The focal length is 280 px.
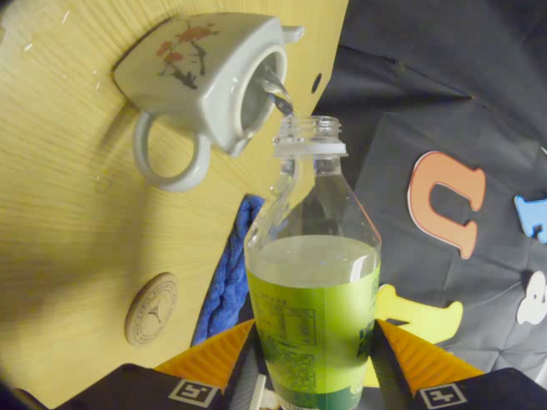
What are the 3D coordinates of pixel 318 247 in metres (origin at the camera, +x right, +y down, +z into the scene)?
(0.016, 0.018, 0.096)

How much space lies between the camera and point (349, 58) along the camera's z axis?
30.65 inches

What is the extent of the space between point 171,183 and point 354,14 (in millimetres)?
913

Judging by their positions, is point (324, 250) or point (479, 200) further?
point (479, 200)

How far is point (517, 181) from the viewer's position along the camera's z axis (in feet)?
2.402

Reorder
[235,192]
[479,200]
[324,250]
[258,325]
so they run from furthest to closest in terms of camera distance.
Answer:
[479,200], [235,192], [258,325], [324,250]

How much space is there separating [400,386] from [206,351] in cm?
8.2

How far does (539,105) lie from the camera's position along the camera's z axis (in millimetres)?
564

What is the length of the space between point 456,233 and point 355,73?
0.674m

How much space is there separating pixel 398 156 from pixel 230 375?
76.6cm

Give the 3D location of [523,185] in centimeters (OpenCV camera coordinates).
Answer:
(100.2, -9.6, 73.0)

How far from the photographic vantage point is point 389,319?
1.862 ft

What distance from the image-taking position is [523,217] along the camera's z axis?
0.691 m

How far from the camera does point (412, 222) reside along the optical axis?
2.145ft

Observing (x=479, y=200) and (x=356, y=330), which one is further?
(x=479, y=200)

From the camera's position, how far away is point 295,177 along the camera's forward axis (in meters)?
0.108

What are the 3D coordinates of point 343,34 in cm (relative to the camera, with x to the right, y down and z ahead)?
(20.9, -67.2, 72.8)

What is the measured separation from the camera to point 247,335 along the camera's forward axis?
0.389 ft

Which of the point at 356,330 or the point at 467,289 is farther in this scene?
the point at 467,289

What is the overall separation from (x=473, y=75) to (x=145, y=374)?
110.6 cm

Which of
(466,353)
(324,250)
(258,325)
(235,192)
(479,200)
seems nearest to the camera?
(324,250)

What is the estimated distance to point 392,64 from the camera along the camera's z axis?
773mm

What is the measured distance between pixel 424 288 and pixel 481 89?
2.753ft
